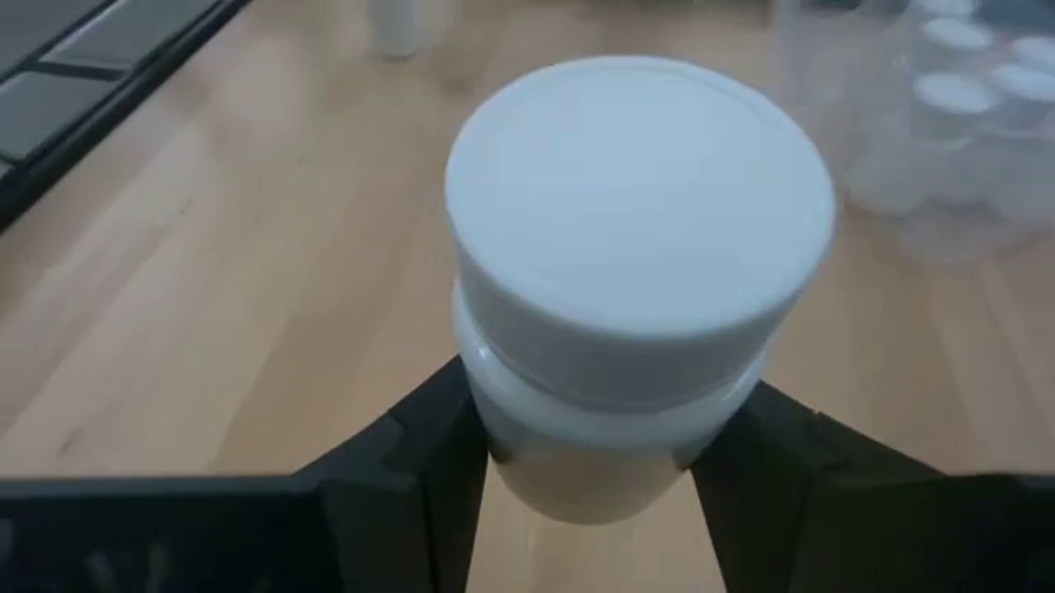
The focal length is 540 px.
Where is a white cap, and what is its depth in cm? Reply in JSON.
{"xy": [643, 198], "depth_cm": 5.0}
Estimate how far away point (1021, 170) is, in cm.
29.6
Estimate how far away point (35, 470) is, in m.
0.222
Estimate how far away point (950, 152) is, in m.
0.282
